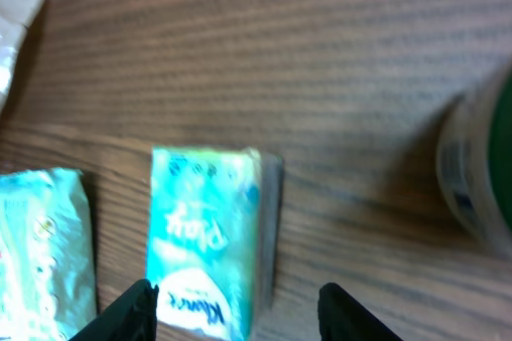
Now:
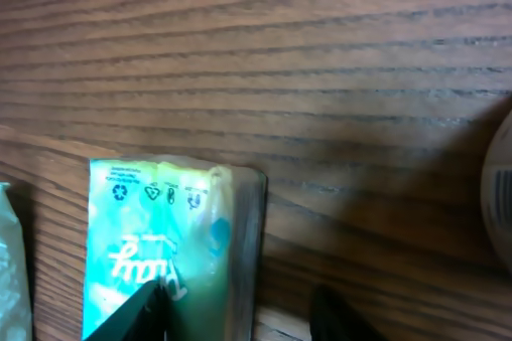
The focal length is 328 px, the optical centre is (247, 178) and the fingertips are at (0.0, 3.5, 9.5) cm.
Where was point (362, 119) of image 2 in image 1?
[353, 116]
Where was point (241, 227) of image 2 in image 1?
[266, 195]
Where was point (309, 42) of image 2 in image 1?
[315, 62]
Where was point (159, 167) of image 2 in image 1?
[204, 151]
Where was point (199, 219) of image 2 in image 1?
[237, 187]
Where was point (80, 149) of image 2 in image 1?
[135, 144]
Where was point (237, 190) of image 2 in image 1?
[264, 167]
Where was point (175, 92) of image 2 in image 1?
[212, 98]
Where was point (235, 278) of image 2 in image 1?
[262, 232]
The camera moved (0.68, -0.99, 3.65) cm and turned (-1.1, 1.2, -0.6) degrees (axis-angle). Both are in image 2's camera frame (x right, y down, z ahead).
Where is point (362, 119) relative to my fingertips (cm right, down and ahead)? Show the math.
Same point in image 1: (353, 116)
Lens distortion: small
Corrected for the turn = (353, 116) rotated by (1.1, -1.2, 0.6) degrees = (347, 111)
Parallax in x = 347 − 362 = -15 px
Pixels from centre = 347 − 247 = 100 px
Depth = (focal length × move right − pixels from centre × move ahead) ÷ parallax = (328 × 0.68 − 100 × 3.65) ÷ (-15) = (223.04 − 365) ÷ (-15) = -141.96 ÷ (-15) = 9.5 cm
Right of the camera = (x − centre x) × depth ÷ focal length = (362 − 247) × 9.5 ÷ 328 = 3.3 cm
Down from the camera = (y − centre y) × depth ÷ focal length = (119 − 178) × 9.5 ÷ 328 = -1.7 cm
Offset = (right, down, depth) − fingertips = (3.3, -1.7, 9.5) − (0.0, 3.5, 9.5) = (3.3, -5.2, 0.0) cm
Between the fingers? no
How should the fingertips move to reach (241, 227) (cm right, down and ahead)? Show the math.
Same point in image 1: (266, 195)
Lens distortion: small
Corrected for the turn = (266, 195) rotated by (1.1, -1.2, 0.6) degrees = (259, 189)
Parallax in y = 189 − 227 = -38 px
Pixels from centre = 189 − 178 = 11 px
Depth = (focal length × move down − pixels from centre × move ahead) ÷ parallax = (328 × (-0.99) − 11 × 3.65) ÷ (-38) = (-324.72 − 40.15) ÷ (-38) = -364.87 ÷ (-38) = 9.6 cm
Right of the camera = (x − centre x) × depth ÷ focal length = (241 − 247) × 9.6 ÷ 328 = -0.2 cm
Down from the camera = (y − centre y) × depth ÷ focal length = (227 − 178) × 9.6 ÷ 328 = 1.4 cm
Offset = (right, down, depth) − fingertips = (-0.2, 1.4, 9.6) − (0.0, 3.5, 9.5) = (-0.2, -2.1, 0.1) cm
Between the fingers? maybe
